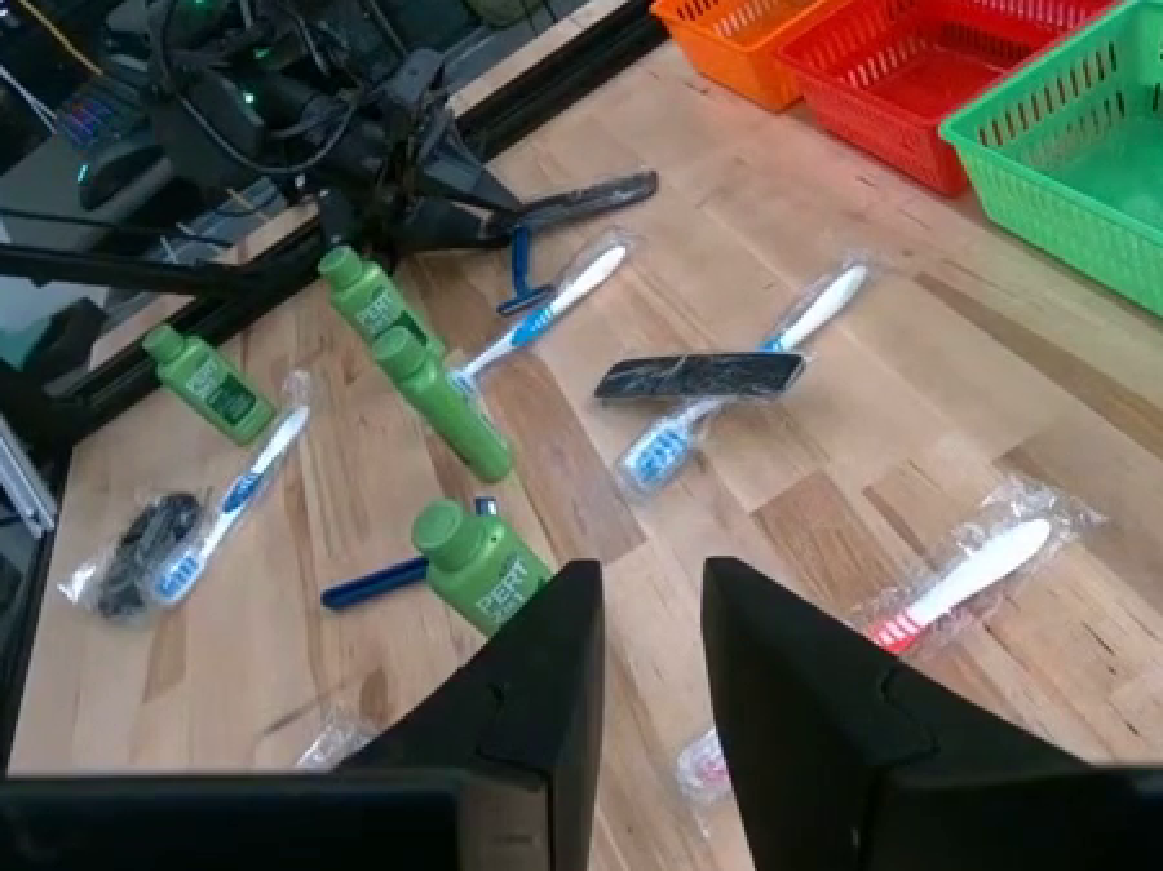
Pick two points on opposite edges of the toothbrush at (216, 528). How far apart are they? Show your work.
Real size ≈ 15.6 cm
Edges: (158, 601), (309, 414)
Apparent size = √((309 - 158)² + (601 - 414)²) = 240 px
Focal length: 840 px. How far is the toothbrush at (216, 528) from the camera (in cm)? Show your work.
Distance = focal length · real size / apparent size = 840 · 15.6 / 240 = 54.6 cm
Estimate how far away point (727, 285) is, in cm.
47.6
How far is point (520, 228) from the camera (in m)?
0.60
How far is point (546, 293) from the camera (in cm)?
54.3
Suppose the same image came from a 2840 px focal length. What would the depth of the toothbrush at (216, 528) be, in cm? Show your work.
Distance = focal length · real size / apparent size = 2840 · 15.6 / 240 = 184.6 cm
